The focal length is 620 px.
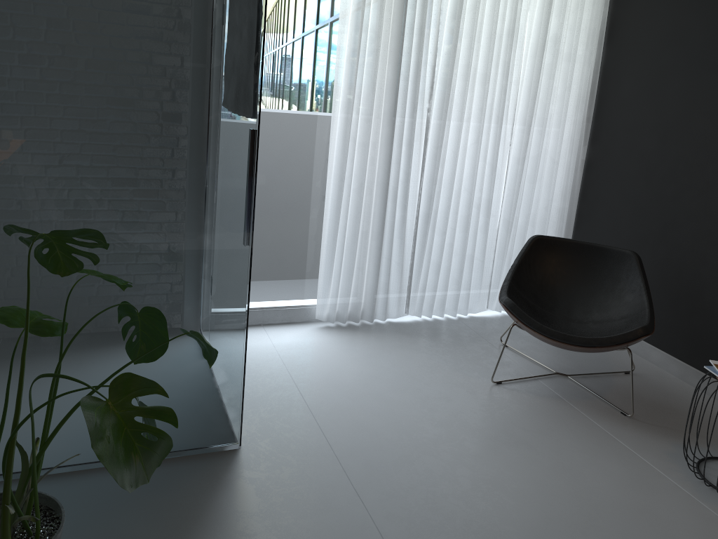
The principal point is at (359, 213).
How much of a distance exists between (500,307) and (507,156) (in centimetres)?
103

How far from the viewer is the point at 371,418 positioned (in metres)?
2.79

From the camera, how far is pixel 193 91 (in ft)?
6.92

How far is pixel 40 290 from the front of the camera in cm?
208

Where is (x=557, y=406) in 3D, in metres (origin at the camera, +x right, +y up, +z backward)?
(0.98, -0.95, -3.07)

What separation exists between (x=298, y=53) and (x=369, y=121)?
0.55 metres

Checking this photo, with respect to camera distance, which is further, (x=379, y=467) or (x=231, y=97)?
(x=379, y=467)

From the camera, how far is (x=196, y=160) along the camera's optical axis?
2.17 meters

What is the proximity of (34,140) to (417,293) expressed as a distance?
8.37ft

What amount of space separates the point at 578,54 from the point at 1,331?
3551 millimetres

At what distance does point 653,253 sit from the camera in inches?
145

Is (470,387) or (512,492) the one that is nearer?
(512,492)

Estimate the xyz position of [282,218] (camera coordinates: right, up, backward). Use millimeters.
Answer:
(-450, -26, -3660)

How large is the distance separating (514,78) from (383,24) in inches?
37.0

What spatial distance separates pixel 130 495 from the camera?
2.16 metres

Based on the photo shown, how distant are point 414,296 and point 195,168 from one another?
6.98 ft

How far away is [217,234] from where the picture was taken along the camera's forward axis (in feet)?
7.39

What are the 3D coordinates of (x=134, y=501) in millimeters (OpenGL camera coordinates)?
(-772, -989, -2134)

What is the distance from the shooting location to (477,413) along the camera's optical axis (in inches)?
115

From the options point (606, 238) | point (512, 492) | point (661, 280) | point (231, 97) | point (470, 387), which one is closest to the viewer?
point (231, 97)

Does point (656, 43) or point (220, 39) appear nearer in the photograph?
point (220, 39)

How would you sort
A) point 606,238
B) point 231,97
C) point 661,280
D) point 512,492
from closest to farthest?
1. point 231,97
2. point 512,492
3. point 661,280
4. point 606,238

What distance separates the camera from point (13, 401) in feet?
6.99
